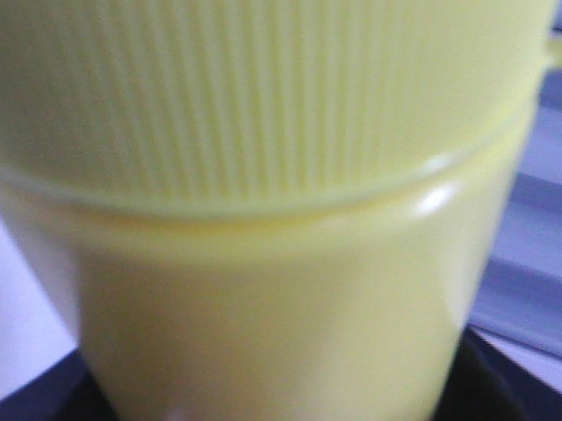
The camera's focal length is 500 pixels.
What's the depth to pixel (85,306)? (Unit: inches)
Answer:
2.5
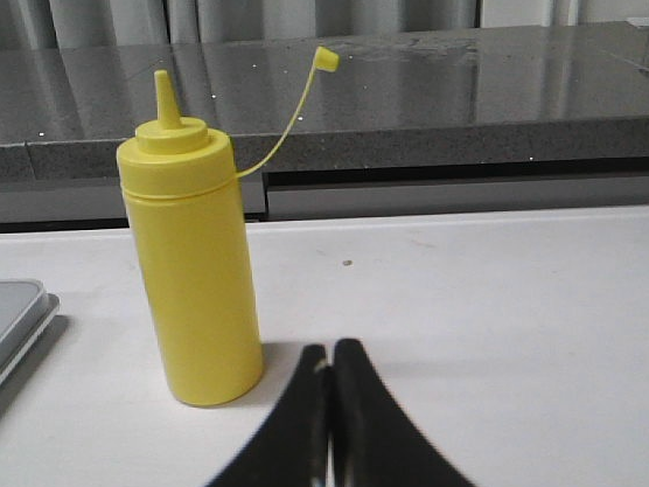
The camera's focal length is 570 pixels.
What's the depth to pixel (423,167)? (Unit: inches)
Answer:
23.7
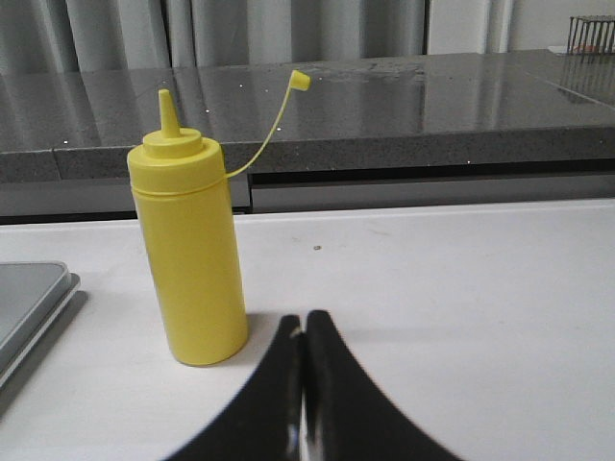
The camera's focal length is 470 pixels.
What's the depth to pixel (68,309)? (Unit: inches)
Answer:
17.2
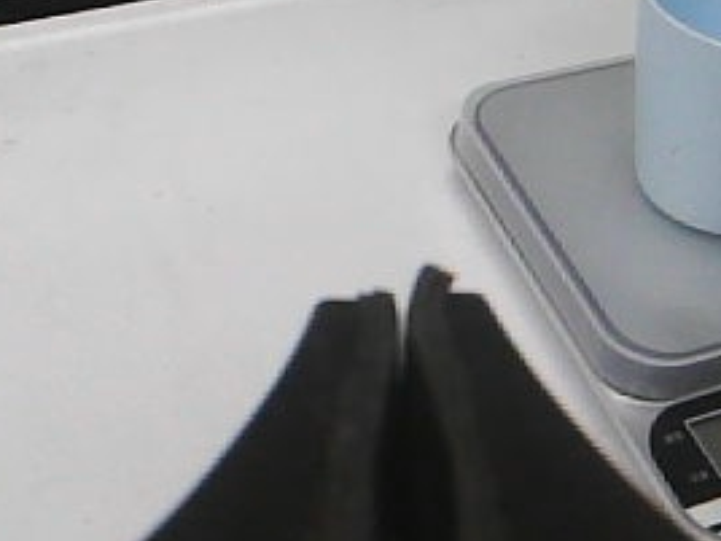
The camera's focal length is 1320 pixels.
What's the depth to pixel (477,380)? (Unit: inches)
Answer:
4.1
